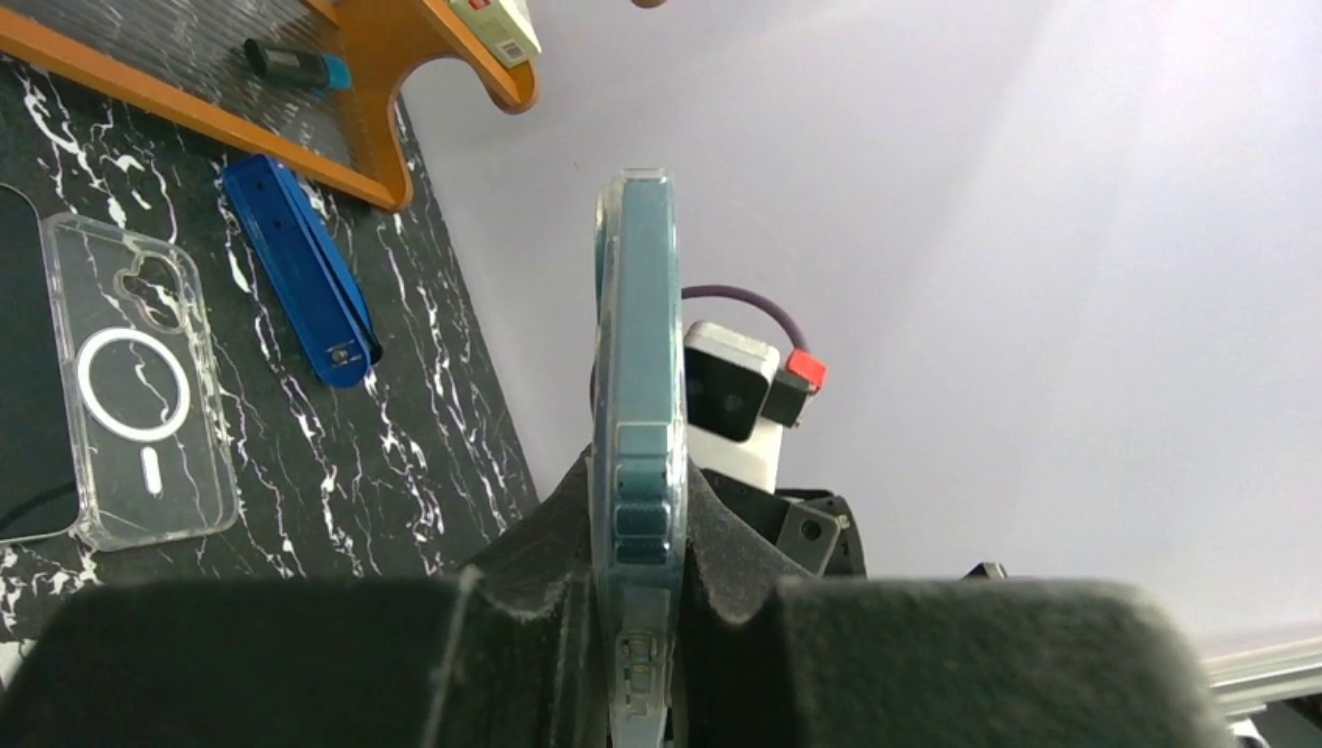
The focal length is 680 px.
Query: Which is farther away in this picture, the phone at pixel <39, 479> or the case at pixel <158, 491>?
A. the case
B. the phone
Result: A
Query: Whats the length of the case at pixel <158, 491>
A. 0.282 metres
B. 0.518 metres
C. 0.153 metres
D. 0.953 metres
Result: C
